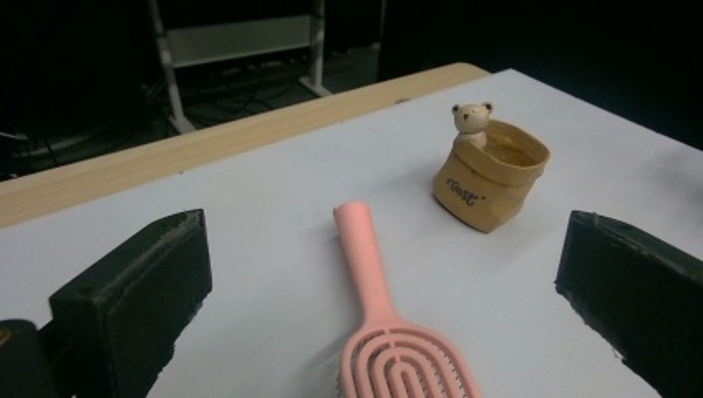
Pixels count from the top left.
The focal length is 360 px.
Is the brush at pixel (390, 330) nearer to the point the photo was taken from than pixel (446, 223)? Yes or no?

Yes.

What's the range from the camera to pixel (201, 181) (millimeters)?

Roughly 345 millimeters.

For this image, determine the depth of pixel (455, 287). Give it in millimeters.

Depth: 285 millimeters.

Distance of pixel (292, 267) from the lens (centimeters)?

The depth is 28.3 centimeters.

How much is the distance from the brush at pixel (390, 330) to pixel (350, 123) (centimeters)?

Around 29.3 centimeters.

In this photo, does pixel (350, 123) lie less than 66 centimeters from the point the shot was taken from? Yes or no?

Yes.

